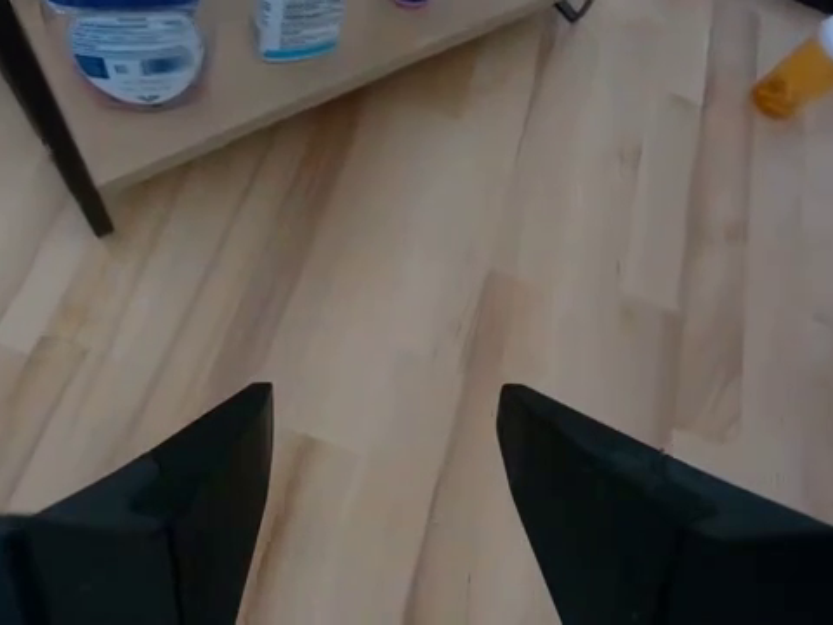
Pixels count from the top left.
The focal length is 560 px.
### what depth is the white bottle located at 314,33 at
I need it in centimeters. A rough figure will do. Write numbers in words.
thirty-one centimetres

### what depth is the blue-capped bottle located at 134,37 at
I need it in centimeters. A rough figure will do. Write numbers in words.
twenty-five centimetres

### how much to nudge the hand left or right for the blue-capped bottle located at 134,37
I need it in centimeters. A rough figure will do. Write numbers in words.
left by eleven centimetres

